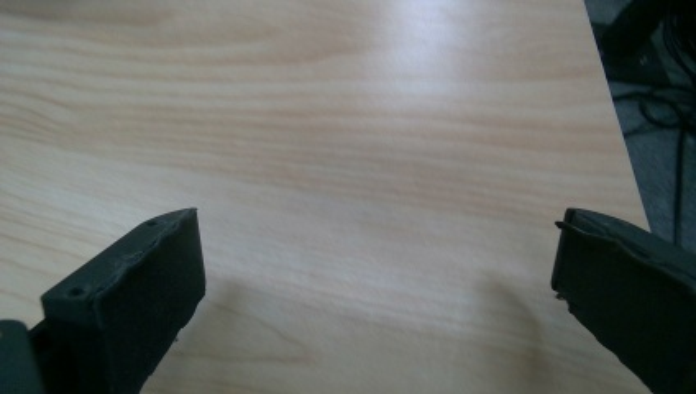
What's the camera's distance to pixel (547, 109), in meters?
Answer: ~0.142 meters
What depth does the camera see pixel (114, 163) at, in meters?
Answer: ~0.122 meters
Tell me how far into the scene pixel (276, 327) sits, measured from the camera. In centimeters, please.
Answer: ~9.6 centimeters
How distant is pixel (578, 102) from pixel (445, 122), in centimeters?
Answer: ~5.8 centimeters
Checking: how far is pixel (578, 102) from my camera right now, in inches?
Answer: ~5.7 inches
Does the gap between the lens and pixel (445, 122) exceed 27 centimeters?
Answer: no
